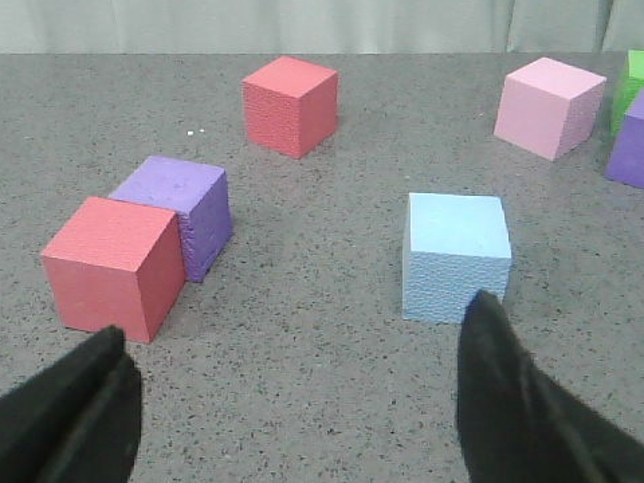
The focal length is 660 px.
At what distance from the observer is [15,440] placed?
0.074 meters

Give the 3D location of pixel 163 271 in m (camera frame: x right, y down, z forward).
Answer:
(-0.100, 0.019, 0.412)

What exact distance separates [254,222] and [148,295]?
13.3 cm

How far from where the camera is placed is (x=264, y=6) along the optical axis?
0.726 metres

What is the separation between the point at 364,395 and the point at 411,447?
0.041 m

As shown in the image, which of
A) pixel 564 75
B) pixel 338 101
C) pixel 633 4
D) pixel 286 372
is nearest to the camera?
pixel 286 372

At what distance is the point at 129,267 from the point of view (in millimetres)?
374

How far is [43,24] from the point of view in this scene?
2.414 ft

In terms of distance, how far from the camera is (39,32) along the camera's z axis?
74.2cm

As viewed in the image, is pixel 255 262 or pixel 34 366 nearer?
pixel 34 366

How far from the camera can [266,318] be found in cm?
42.9

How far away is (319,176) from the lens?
558 mm

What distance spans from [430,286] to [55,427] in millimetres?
340

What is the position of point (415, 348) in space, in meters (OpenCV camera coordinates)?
(0.058, 0.066, 0.410)

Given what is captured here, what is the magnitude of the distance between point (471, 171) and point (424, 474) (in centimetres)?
29.6

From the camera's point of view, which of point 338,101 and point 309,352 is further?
point 338,101

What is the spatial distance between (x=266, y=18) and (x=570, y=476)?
0.717 meters

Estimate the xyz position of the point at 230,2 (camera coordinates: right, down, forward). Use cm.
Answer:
(-10.1, -26.4, 72.3)

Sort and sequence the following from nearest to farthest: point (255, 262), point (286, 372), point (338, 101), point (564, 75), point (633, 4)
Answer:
point (286, 372), point (255, 262), point (564, 75), point (338, 101), point (633, 4)

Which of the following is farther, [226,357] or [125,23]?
[125,23]

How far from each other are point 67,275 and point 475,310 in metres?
0.326

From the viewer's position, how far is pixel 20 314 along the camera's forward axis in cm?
43.0

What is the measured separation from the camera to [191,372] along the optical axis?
15.52 inches
